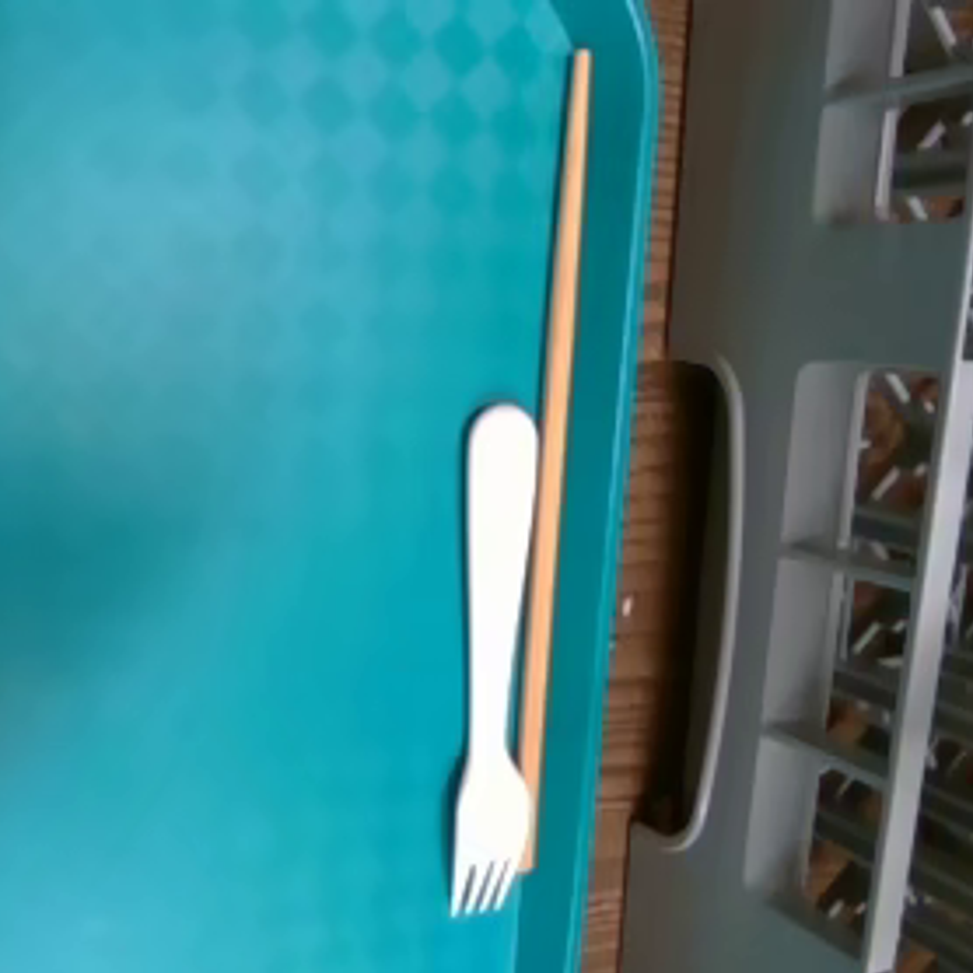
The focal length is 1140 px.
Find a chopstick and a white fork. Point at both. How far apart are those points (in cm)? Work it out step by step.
Chopstick: pixel (582, 57), depth: about 30.4 cm
White fork: pixel (502, 435), depth: about 31.9 cm
Gap in the image plane: about 10.1 cm
Depth gap = 31.9 - 30.4 = 1.5 cm
Straight-line distance = sqrt(gap in the image plane^2 + depth gap^2) = sqrt(10.1^2 + 1.5^2) = 10.2 cm
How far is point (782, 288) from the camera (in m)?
0.304
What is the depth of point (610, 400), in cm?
32.6
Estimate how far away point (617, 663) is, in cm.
36.8
